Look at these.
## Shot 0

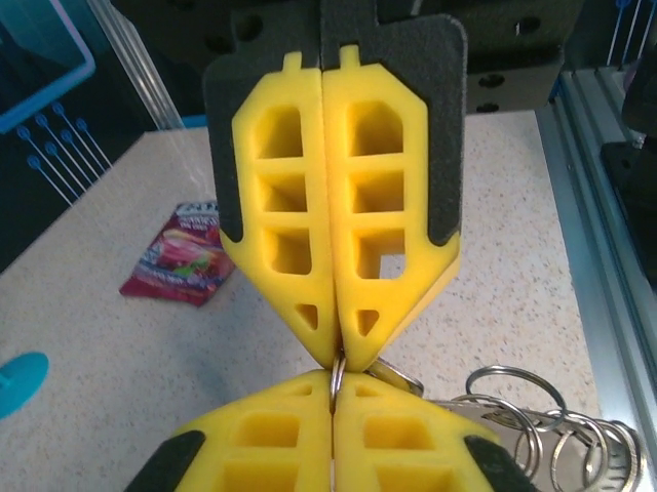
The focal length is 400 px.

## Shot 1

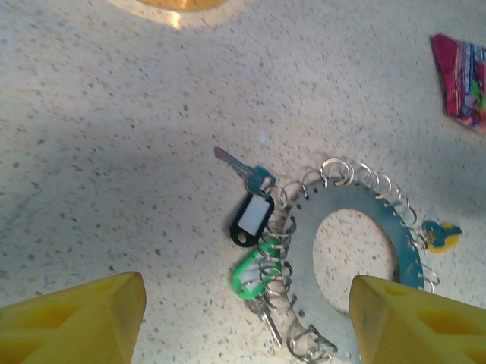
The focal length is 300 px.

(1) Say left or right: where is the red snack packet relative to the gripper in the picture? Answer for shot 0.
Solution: left
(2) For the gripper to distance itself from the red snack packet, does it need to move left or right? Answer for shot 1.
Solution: left
